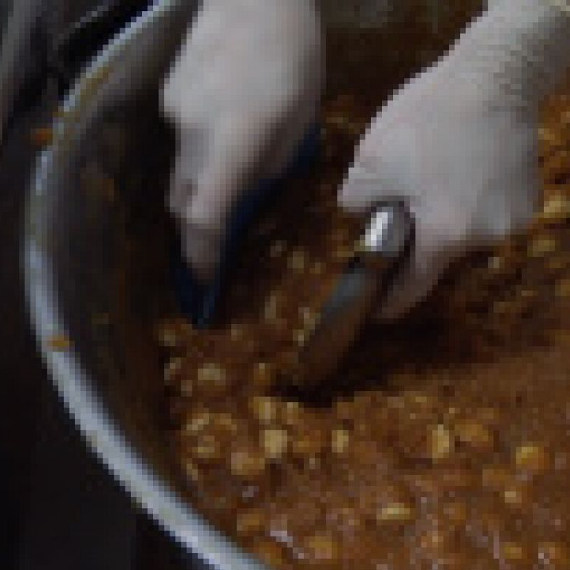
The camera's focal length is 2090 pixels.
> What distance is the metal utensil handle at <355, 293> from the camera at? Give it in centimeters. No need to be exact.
120
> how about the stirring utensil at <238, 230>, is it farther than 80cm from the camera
Yes
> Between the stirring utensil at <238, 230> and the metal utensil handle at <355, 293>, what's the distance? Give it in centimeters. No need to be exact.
14
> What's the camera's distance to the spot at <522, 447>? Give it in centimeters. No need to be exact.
125
